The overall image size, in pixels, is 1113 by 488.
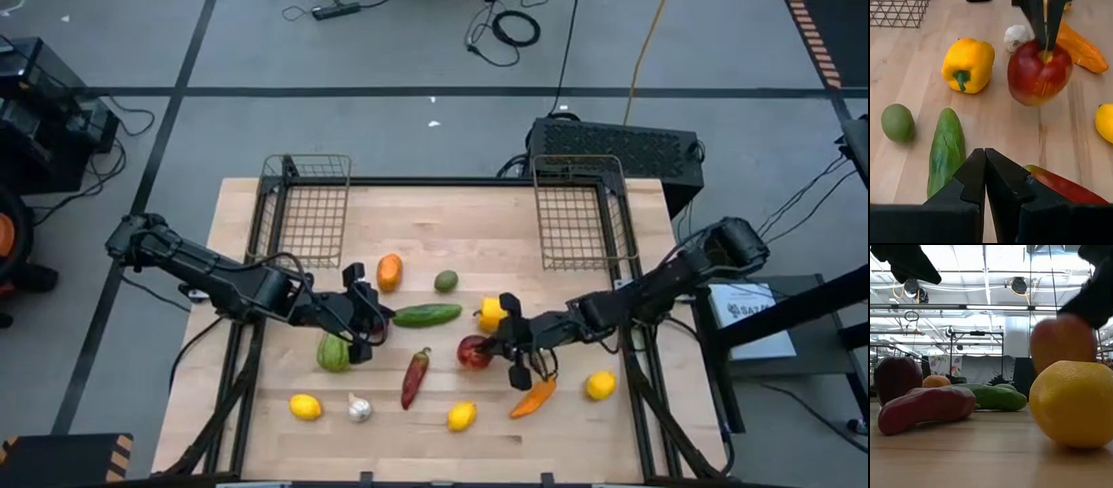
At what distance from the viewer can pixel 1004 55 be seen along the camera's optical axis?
0.416 m

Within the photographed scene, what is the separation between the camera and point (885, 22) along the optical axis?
458 mm

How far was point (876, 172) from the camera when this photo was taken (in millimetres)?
287

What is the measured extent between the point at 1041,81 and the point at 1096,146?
0.138m

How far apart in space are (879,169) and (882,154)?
0.023 m

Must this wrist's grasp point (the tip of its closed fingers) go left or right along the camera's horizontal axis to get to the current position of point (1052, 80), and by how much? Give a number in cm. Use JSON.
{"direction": "right", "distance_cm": 7.3}

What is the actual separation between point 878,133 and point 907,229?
32.7 cm

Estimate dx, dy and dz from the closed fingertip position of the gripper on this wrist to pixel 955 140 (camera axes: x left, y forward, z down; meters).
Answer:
(0.043, 0.171, 0.005)

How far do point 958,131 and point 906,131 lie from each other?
7.3 cm

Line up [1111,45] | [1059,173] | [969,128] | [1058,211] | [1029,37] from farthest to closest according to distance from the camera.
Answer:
[1111,45] > [1029,37] > [969,128] > [1059,173] > [1058,211]

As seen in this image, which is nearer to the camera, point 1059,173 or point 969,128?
point 1059,173

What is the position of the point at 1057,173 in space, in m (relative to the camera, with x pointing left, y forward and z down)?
(-0.087, 0.303, 0.070)

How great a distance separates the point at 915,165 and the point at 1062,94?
10.09 inches

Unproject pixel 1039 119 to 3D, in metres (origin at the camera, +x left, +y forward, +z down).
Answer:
(-0.071, 0.346, -0.003)

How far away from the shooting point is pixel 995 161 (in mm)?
88

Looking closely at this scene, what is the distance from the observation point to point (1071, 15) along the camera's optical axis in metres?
0.487

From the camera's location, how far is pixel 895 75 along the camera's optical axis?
0.381 m

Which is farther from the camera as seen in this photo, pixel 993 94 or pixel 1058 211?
pixel 993 94

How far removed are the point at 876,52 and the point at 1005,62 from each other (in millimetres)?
256

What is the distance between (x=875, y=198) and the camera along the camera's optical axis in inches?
10.61

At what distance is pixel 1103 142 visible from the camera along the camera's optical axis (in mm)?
331

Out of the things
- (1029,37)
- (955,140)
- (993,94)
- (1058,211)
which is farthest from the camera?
(1029,37)

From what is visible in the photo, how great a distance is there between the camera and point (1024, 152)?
316 mm

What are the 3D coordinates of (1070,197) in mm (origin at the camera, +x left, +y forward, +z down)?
(-87, 256, 85)

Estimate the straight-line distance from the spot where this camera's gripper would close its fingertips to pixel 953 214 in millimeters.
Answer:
76

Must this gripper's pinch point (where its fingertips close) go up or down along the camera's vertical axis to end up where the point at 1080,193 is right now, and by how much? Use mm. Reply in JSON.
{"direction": "down", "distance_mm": 61}

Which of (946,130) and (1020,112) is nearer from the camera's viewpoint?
(946,130)
